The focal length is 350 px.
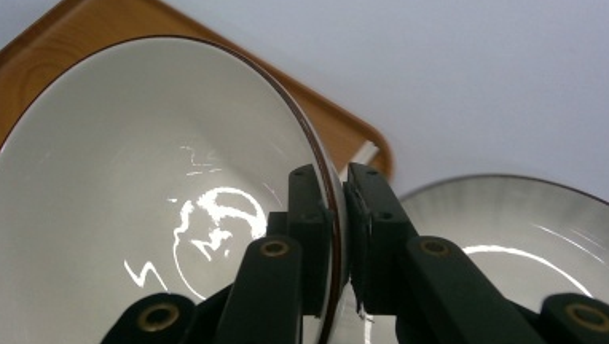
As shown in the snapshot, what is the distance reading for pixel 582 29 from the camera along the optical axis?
0.248 meters

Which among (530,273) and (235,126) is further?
(530,273)

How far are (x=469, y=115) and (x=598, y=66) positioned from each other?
0.305ft

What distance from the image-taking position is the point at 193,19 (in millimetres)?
308

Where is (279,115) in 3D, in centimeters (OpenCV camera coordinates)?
(-0.8, -1.9, 11.5)

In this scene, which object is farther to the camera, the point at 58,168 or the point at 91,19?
the point at 91,19

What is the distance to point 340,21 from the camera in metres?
0.291

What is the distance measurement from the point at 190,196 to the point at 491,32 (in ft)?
0.809

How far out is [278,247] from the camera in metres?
0.072

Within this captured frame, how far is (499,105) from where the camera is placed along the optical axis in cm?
23.6

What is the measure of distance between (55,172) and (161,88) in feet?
0.216

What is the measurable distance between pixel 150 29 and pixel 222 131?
0.786ft

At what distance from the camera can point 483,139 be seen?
0.229m

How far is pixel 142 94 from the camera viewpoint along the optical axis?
0.143m

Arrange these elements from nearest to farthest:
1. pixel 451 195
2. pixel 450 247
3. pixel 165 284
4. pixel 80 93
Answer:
1. pixel 450 247
2. pixel 80 93
3. pixel 165 284
4. pixel 451 195

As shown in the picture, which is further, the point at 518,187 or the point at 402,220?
the point at 518,187

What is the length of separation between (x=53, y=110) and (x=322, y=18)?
0.222 metres

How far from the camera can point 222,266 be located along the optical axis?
6.70 inches

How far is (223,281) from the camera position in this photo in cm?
17.0

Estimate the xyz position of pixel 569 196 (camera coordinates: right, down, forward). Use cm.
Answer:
(13.7, 1.3, 17.8)

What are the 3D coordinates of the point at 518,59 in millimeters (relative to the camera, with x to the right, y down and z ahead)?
(154, -81, 247)

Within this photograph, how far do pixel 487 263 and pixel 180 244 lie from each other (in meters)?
0.166

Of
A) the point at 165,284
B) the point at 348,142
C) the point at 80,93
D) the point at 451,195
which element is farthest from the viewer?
the point at 348,142
